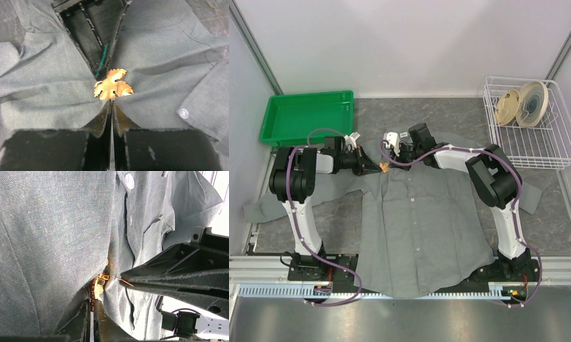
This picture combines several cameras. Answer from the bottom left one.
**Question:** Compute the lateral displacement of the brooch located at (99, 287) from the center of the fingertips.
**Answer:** It's 5 mm to the right.

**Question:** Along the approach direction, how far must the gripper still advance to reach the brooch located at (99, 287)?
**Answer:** It's 6 mm.

